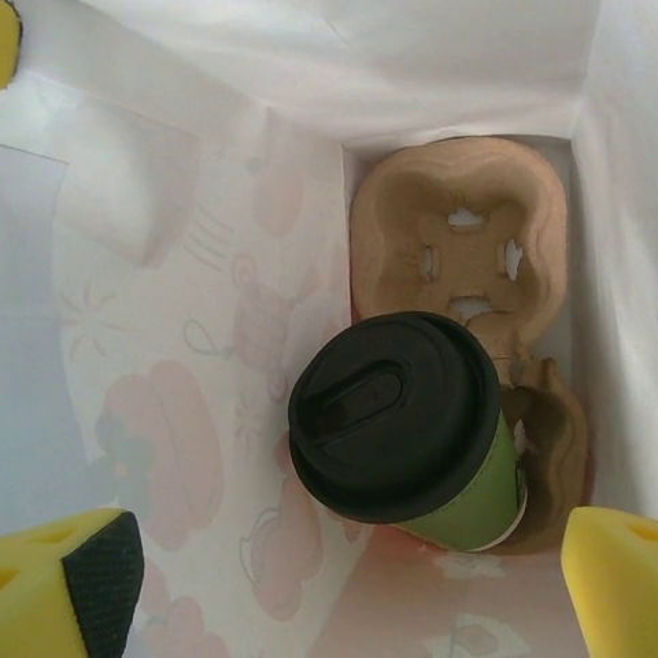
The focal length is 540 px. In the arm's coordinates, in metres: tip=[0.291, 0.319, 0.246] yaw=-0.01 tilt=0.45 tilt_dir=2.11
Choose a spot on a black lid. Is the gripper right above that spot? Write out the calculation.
Black lid: pixel (395, 407)
Spot straight below the gripper: (419, 406)
Offset right in the image ≈ -0.009 m
Offset up in the image ≈ -0.002 m
Image right, in the arm's axes = (cos(yaw), sin(yaw)) = (cos(-0.01), sin(-0.01)) = (1.000, -0.010)
Image up, in the arm's axes = (-sin(yaw), cos(yaw)) = (0.010, 1.000)
Move = offset right × image right + offset up × image up = -0.009 × (1.000, -0.010) + (-0.002) × (0.010, 1.000) = (-0.009, -0.002) m
Target = tip + move = (0.291, 0.319) + (-0.009, -0.002) = (0.282, 0.317) m
Distance to move = √((-0.009)² + (-0.002)²) = 0.009 m
Lined up (within 0.02 m)? 0.009 < 0.02, so yes
